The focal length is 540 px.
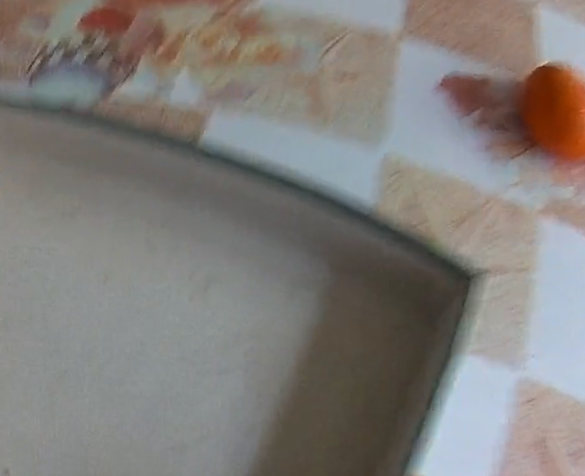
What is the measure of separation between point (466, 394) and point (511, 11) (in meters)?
0.20

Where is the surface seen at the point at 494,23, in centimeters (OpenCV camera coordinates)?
(10.6, -11.2, 24.5)

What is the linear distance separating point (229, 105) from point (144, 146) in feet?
0.16

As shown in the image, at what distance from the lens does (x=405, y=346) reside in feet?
0.58

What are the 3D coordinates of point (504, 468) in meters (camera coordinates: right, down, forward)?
(0.079, 0.072, 0.167)

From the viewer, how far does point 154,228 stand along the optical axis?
0.620 feet

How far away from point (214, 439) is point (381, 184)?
0.11 m

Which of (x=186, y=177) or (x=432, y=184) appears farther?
(x=432, y=184)

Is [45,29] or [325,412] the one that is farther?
[45,29]

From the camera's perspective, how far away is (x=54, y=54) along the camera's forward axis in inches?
8.94

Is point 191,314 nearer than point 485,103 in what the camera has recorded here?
Yes

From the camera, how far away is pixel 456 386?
0.18 m

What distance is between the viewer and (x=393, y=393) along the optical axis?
0.17 meters

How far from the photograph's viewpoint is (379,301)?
18.3 cm

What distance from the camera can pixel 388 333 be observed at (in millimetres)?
179

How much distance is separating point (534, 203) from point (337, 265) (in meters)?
0.09

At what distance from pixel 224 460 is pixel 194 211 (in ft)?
0.29

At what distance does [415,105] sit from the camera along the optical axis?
0.22 meters

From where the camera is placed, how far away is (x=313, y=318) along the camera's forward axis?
179mm

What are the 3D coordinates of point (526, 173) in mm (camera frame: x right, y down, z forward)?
(99, -32, 212)

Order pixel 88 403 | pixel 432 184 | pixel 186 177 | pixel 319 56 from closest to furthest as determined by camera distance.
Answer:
pixel 88 403 < pixel 186 177 < pixel 432 184 < pixel 319 56

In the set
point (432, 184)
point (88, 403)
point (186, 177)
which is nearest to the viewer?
point (88, 403)
